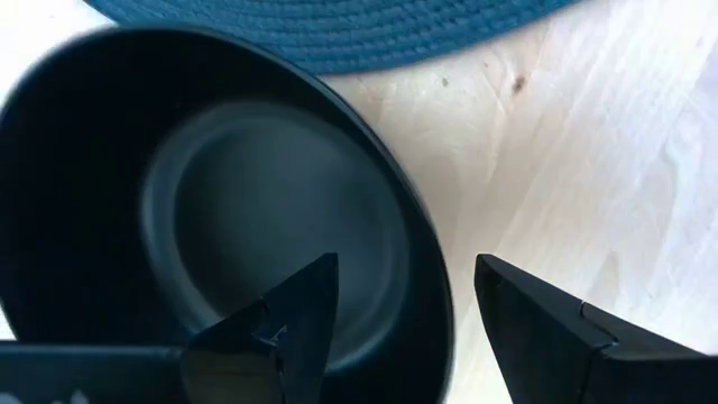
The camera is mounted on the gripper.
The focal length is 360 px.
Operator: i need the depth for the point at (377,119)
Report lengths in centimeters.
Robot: 14.6 centimeters
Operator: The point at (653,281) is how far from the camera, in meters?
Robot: 0.139 meters
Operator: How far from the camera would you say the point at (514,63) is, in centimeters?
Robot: 13.1 centimeters
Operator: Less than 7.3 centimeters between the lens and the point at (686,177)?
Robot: No
